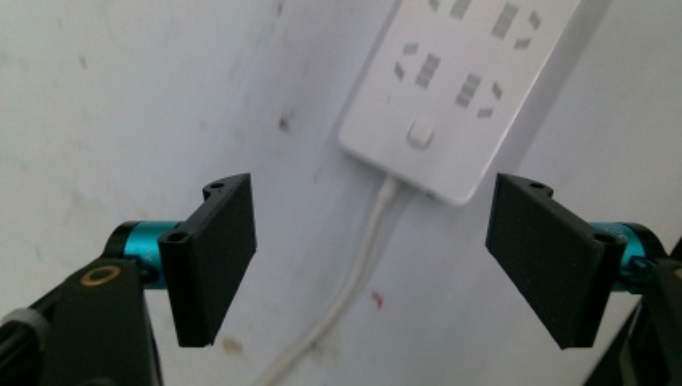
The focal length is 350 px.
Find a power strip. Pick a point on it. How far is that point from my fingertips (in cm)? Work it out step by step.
Where the fingertips would meet: pixel (372, 199), depth ≈ 11.2 cm
Power strip: pixel (465, 50), depth ≈ 19.4 cm
Ahead = object depth − fingertip depth = 19.4 − 11.2 = 8.2 cm
Right of the fingertips ≈ 6.0 cm
Down from the fingertips ≈ -8.2 cm
Distance = √(ahead² + right² + down²) = √(8.2² + 6.0² + (-8.2)²) = 13.1 cm
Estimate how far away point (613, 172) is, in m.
0.218
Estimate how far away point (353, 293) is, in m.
0.241
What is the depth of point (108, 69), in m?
0.248
